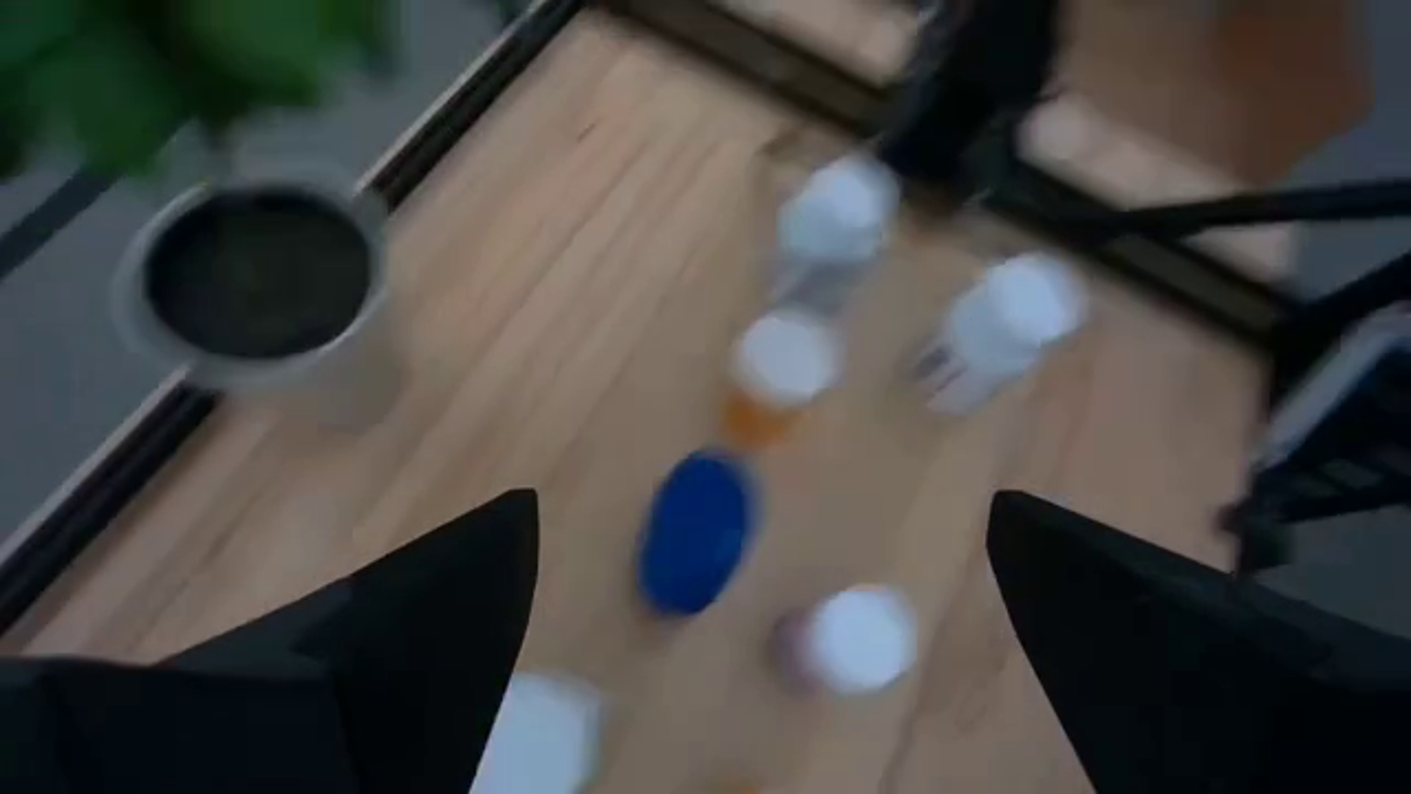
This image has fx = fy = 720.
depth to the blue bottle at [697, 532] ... 26.7 cm.
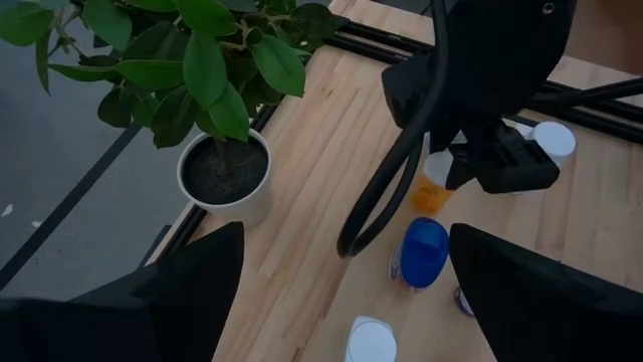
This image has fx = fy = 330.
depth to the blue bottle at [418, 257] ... 29.6 cm.
